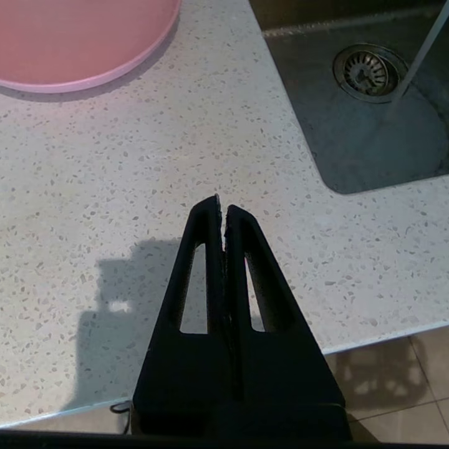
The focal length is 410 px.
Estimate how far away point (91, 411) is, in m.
0.239
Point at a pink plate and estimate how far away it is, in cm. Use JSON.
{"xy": [43, 45], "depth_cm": 34.4}
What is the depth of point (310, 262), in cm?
27.2
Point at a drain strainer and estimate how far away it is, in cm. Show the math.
Location: (370, 69)
Edges: (338, 54), (395, 87)
Span in pixels = √((395 - 338)² + (87 - 54)²) = 66 px
Real span ≈ 10.5 cm
Depth = focal length × real span / span in pixels = 410 × 10.5 / 66 = 65.2 cm
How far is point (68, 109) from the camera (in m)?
0.316
